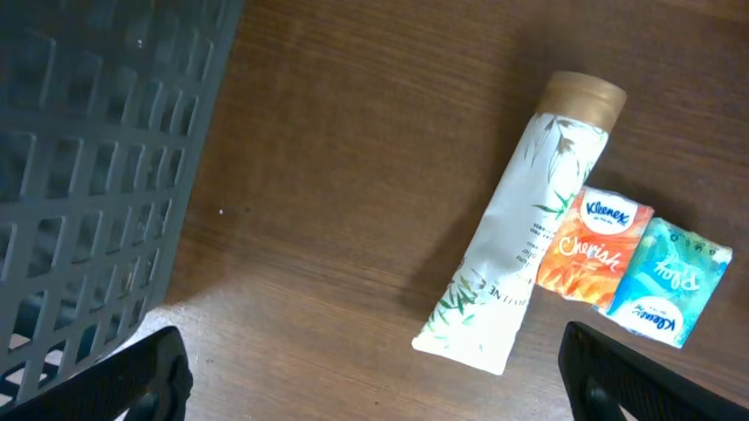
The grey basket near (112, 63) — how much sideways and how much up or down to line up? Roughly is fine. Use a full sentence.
To line the gripper up with the grey basket near (112, 63), it should move 12 cm left and 6 cm up.
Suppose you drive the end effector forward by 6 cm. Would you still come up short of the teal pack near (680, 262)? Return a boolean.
true
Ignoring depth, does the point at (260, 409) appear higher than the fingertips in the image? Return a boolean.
False.
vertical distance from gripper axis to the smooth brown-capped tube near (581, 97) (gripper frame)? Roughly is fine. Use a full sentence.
In the gripper's frame, the smooth brown-capped tube near (581, 97) sits relative to its pointing line, up or down, at 3 cm up.
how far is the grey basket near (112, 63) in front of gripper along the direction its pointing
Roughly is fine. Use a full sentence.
For the fingertips to be even with the grey basket near (112, 63), the arm must advance 11 cm.
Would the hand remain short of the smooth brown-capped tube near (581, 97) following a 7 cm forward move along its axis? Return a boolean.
true
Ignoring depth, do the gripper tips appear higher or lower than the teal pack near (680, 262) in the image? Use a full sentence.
The gripper tips are lower in the image.
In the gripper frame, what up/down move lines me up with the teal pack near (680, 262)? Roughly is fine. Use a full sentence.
The up/down move of the end effector in its own frame that lines it up with the teal pack near (680, 262) is 7 cm down.
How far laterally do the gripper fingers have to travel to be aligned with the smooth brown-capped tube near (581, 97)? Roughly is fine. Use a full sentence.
Measured sideways from the fingers, the position of the smooth brown-capped tube near (581, 97) is 13 cm right.
